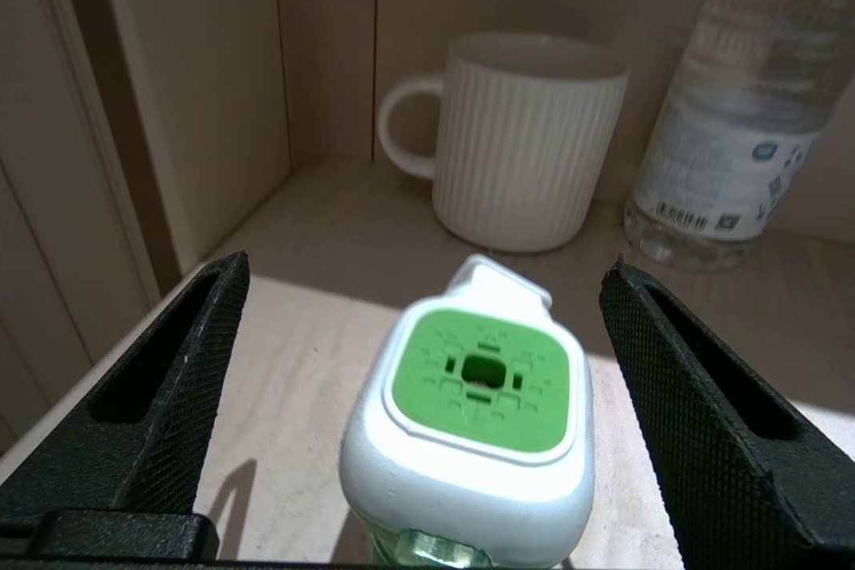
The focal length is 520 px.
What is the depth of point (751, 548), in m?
0.07
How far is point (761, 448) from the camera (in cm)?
7.6
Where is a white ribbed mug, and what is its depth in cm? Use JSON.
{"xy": [530, 87], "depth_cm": 22.4}
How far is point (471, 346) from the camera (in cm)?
11.2
